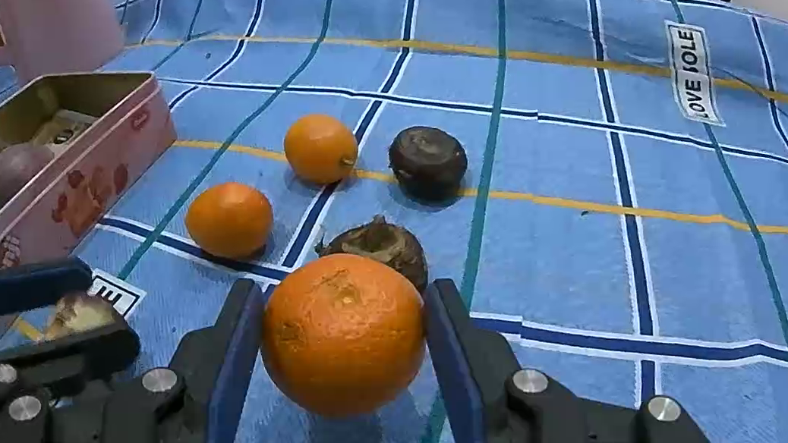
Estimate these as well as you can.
How much jaw opening does the dark brown fruit @ (425, 156) require (centimeters)? Just the number.
3.9

If I'm looking through this camera, how far away is the dark brown fruit @ (425, 156) (centimeters)? Just the number.
22.1

Please report the distance between the lens and the pink-sided box. (Unit: centimeters) Just the number.
21.1

